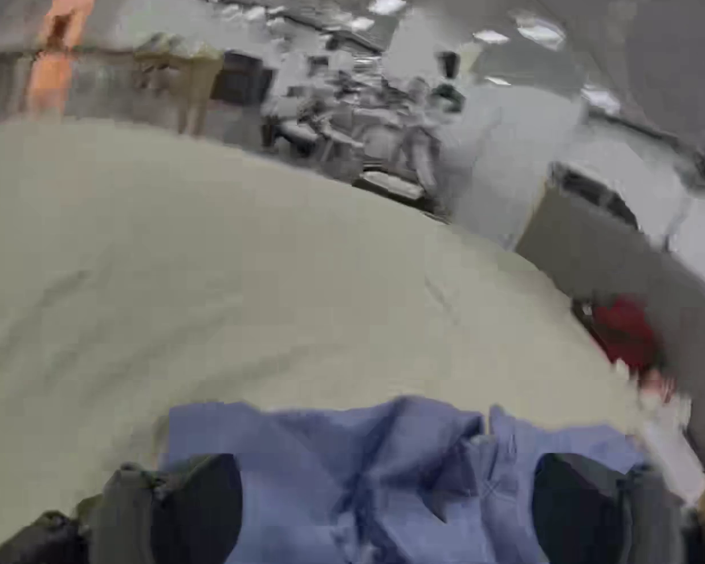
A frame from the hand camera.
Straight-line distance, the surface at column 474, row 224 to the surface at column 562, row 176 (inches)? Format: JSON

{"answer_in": 42.3}

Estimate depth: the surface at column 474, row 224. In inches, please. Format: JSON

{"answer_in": 126.9}

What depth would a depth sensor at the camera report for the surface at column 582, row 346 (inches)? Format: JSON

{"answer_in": 25.9}

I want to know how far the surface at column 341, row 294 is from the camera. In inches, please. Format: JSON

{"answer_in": 16.0}

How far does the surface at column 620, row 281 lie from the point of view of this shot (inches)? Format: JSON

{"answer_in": 32.1}

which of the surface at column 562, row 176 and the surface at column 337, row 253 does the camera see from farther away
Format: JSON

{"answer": "surface at column 562, row 176"}

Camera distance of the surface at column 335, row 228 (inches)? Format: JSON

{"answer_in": 24.4}

